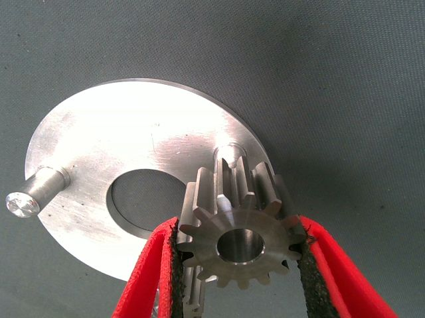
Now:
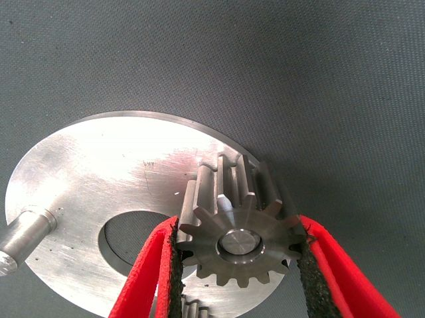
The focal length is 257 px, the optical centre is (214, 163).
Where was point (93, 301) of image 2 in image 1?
[98, 257]
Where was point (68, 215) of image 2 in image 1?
[81, 173]
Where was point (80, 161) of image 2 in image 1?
[94, 122]
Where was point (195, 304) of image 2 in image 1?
hidden
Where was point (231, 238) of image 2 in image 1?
moved
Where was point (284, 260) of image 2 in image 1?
on the gripper
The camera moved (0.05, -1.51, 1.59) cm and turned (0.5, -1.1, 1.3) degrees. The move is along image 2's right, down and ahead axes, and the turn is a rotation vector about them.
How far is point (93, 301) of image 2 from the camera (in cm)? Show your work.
Match in image 1: (98, 257)
Lens distortion: small
Corrected for the turn = (98, 257) rotated by (-0.5, 1.1, -1.3) degrees = (106, 261)
Disparity in y = 261 − 301 = -40 px
Pixels from centre = 261 − 163 = 98 px
Depth = (focal length × move down − pixels from centre × move ahead) / disparity = (257 × (-1.51) − 98 × 1.59) / (-40) = (-388.07 − 155.82) / (-40) = -543.89 / (-40) = 13.6 cm
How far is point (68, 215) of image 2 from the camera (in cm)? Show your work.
Match in image 1: (81, 173)
Lens distortion: small
Corrected for the turn = (81, 173) rotated by (-0.5, 1.1, -1.3) degrees = (87, 178)
Disparity in y = 178 − 215 = -37 px
Pixels from centre = 178 − 163 = 15 px
Depth = (focal length × move down − pixels from centre × move ahead) / disparity = (257 × (-1.51) − 15 × 1.59) / (-37) = (-388.07 − 23.85) / (-37) = -411.92 / (-37) = 11.1 cm
